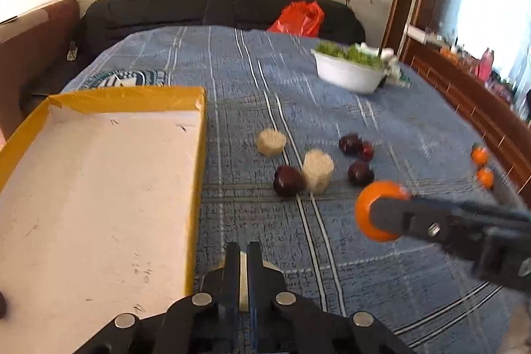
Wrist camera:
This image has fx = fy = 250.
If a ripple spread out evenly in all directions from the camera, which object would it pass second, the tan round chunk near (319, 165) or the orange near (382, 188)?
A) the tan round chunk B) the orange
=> A) the tan round chunk
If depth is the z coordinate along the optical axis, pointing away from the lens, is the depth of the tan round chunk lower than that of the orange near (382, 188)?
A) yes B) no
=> B) no
